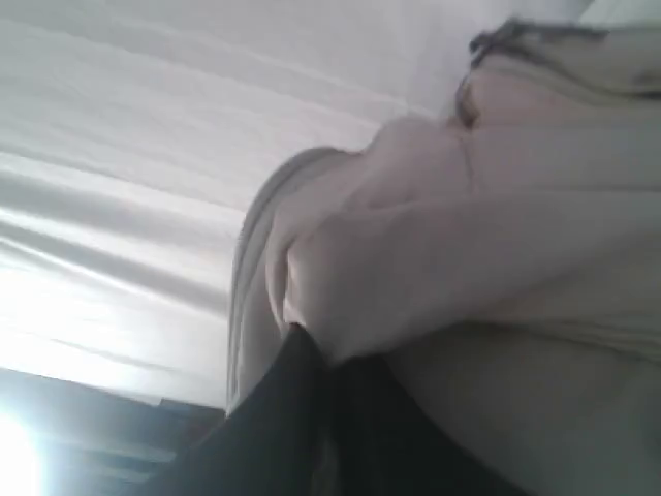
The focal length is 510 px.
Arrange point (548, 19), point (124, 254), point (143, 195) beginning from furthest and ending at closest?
point (124, 254) → point (143, 195) → point (548, 19)

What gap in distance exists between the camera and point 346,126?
69.1 centimetres

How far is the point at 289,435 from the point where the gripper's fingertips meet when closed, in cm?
4.8

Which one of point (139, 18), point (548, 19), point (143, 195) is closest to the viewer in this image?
point (548, 19)

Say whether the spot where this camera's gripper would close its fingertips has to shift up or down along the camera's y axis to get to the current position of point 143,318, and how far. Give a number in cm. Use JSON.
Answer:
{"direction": "down", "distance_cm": 23.0}

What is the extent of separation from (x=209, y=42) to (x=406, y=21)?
24.6cm

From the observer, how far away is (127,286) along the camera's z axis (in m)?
1.29

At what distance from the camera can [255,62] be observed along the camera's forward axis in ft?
2.10

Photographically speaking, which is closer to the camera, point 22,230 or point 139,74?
point 139,74

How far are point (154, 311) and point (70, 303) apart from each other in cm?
26.2

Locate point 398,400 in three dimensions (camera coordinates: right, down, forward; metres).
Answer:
(0.011, 0.029, 0.084)

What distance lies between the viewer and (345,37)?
585mm

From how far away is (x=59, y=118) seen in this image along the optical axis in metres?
0.81

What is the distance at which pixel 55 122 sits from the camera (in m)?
0.82

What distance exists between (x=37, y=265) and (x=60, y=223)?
0.27 metres

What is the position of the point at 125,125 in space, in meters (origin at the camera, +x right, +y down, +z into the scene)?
(-0.315, -0.156, 0.789)

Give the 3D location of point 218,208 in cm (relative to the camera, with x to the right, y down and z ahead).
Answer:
(-20.1, -3.3, 91.6)

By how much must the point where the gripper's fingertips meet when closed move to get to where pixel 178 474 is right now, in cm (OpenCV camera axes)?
(-1.8, -0.2, -5.9)

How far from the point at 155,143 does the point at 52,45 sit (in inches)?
7.44

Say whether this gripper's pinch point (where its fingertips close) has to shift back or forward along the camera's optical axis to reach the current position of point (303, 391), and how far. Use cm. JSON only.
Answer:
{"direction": "back", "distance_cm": 3.5}

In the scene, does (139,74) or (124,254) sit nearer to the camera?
(139,74)

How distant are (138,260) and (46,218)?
0.20 meters

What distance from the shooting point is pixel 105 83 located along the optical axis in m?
0.72

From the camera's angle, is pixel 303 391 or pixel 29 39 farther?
pixel 29 39

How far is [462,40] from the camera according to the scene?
1.814 feet

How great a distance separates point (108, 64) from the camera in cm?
69.4

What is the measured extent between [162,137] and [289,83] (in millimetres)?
255
